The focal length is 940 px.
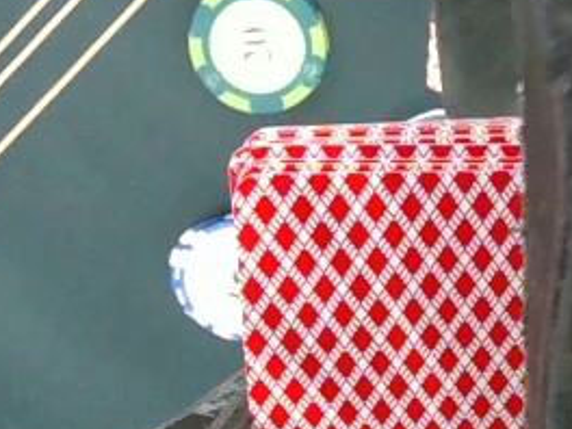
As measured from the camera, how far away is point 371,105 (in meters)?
0.296

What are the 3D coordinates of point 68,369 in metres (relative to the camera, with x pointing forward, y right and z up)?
(0.342, -0.071, -0.053)

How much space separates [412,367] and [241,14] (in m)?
0.198

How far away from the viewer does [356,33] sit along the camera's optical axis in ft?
0.953

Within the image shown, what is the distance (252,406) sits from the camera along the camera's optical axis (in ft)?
0.364

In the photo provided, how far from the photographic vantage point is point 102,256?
32.8 centimetres

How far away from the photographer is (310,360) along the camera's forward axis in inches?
4.29

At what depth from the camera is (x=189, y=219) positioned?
0.319 metres

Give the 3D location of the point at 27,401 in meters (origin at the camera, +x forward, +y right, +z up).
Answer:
(0.349, -0.085, -0.065)

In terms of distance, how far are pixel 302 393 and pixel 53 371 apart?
0.249 metres

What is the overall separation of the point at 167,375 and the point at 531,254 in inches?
10.88

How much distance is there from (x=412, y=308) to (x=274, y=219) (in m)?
0.018

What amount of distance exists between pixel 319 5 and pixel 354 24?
0.012m

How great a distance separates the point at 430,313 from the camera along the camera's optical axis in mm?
106

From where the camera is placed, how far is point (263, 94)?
29.4 centimetres

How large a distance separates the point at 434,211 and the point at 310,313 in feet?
0.059

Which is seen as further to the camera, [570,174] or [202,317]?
[202,317]

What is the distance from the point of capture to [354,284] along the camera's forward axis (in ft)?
0.348

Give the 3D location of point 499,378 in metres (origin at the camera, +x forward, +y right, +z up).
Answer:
(0.107, 0.025, -0.019)
